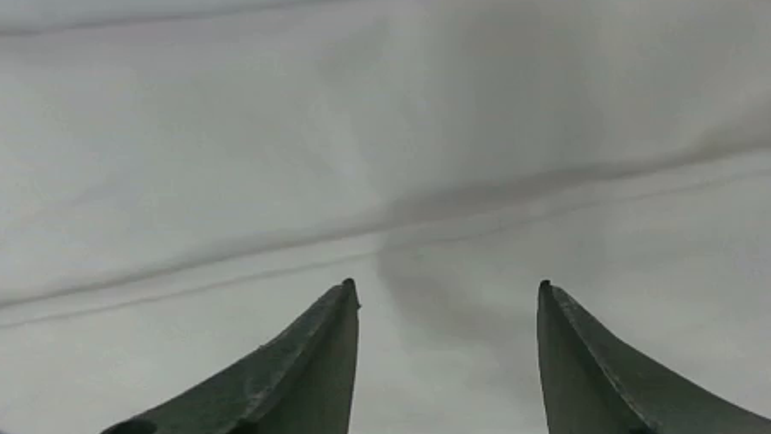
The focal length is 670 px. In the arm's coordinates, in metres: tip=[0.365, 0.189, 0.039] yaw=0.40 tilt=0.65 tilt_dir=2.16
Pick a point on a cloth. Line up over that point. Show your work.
Cloth: pixel (749, 156)
Going straight down, the gripper lands at: (462, 261)
Gap right in the image ≈ 0.071 m
Gap up in the image ≈ 0.030 m
Image right, in the arm's axes = (cos(yaw), sin(yaw)) = (cos(0.40), sin(0.40)) = (0.921, 0.389)
Image up, in the arm's axes = (-sin(yaw), cos(yaw)) = (-0.389, 0.921)
Move = gap right * image right + gap up * image up = 0.071 * (0.921, 0.389) + 0.030 * (-0.389, 0.921) = (0.054, 0.055) m
Target = tip + move = (0.365, 0.189) + (0.054, 0.055) = (0.419, 0.244) m
Distance to move = sqrt(0.054^2 + 0.055^2) = 0.077 m
Lined up before moving (within 0.02 m)? 0.077 >= 0.02, so no
